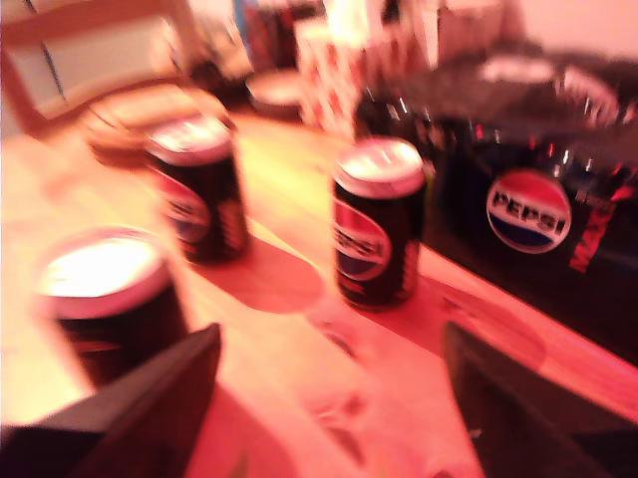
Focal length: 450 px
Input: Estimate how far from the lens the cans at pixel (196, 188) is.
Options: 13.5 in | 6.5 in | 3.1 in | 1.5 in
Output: 13.5 in
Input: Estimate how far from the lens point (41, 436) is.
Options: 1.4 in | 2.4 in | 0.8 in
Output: 2.4 in
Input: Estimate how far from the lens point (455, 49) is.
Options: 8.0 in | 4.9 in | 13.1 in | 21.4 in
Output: 21.4 in
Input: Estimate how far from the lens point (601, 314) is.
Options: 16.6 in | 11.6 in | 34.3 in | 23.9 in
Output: 11.6 in
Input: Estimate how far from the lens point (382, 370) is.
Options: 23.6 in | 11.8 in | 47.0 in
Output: 11.8 in
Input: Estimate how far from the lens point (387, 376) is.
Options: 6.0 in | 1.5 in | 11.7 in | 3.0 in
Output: 11.7 in
